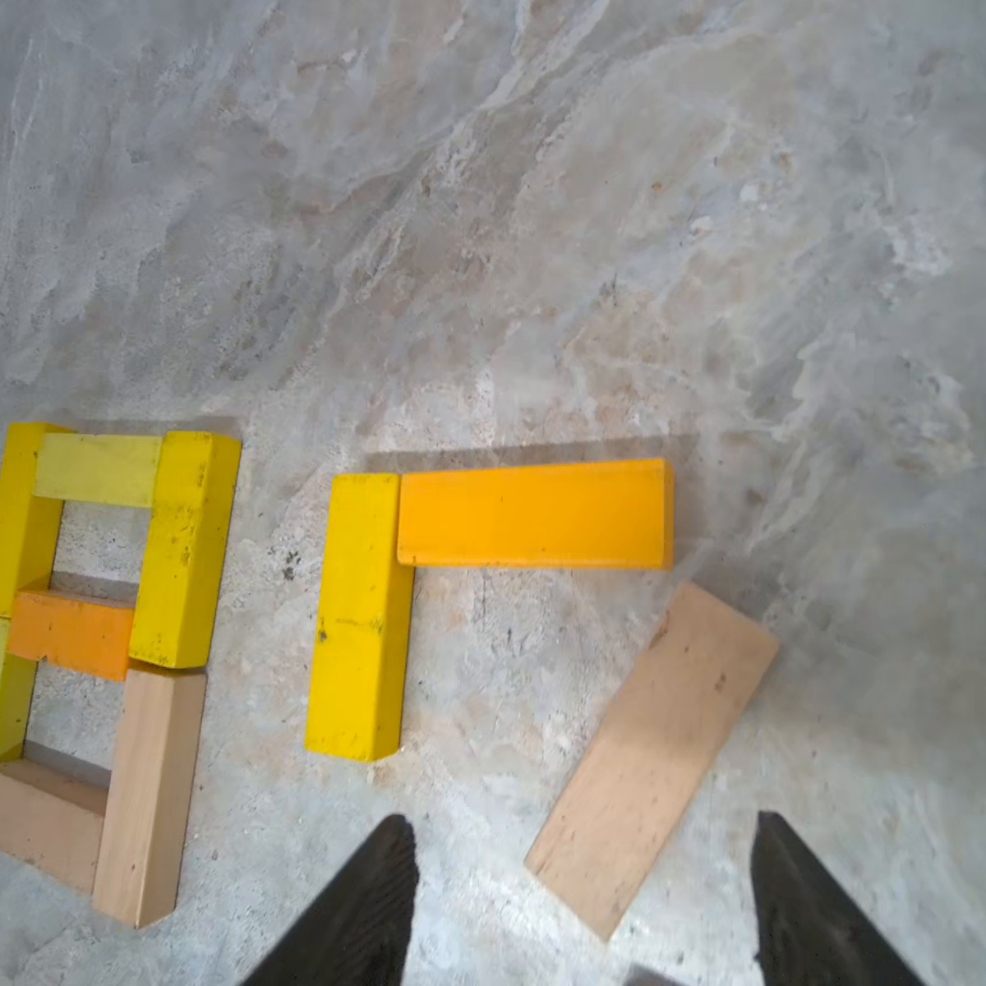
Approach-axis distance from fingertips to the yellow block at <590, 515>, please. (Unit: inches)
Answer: 3.4 inches in the pointing direction.
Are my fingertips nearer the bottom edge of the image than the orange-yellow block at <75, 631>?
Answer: Yes.
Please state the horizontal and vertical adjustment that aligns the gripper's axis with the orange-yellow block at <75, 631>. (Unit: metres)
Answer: The sideways and vertical offset from the gripper's axis to the orange-yellow block at <75, 631> is 0.226 metres to the left and 0.064 metres down.
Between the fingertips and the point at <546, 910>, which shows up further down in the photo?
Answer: In the photo, the point at <546, 910> appears further down.
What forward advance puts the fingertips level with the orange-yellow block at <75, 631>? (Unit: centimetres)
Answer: Approximately 13.7 centimetres.
